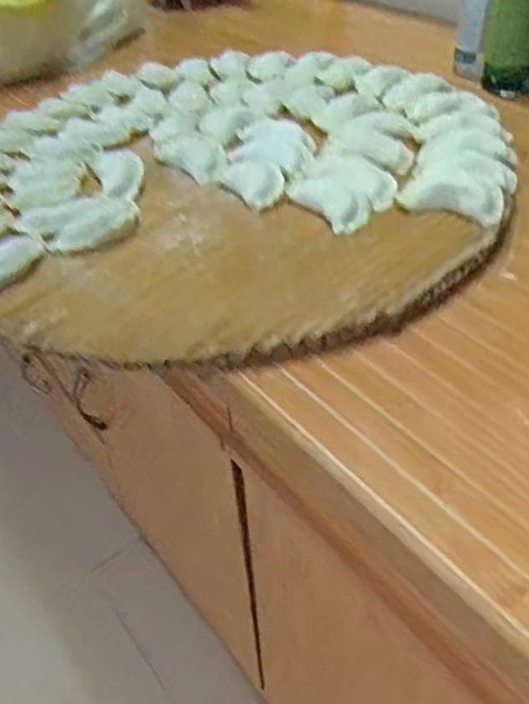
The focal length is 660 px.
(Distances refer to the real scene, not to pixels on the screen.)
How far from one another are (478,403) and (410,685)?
2.317 ft

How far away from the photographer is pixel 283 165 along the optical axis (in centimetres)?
49.9

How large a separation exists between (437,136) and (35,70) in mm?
503

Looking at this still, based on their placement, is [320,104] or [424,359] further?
[320,104]

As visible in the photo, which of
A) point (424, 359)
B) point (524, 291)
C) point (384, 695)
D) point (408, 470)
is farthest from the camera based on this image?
point (384, 695)

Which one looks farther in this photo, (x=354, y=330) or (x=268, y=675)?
(x=268, y=675)

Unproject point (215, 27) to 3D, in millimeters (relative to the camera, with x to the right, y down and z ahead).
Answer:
(-64, -420, 875)

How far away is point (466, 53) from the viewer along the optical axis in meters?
0.659

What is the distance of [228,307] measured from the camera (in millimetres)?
397

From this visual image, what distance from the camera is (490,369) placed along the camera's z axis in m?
0.371

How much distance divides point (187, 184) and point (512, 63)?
0.332 meters

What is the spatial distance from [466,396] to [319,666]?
2.365 feet

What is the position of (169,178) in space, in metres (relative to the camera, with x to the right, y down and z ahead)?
(-0.073, -0.132, 0.507)

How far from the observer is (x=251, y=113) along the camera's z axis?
0.576 m

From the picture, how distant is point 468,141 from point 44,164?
324 mm

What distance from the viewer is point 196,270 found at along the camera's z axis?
0.424 meters

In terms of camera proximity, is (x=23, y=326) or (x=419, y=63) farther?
(x=419, y=63)

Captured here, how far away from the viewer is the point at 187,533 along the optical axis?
3.365 ft

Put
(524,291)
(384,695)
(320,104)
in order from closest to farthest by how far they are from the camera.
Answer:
(524,291) → (320,104) → (384,695)

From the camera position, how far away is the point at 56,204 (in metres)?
0.486

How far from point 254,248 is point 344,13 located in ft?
1.973

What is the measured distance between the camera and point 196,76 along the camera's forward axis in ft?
2.095

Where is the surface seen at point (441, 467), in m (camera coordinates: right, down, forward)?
(0.086, 0.057, 0.325)
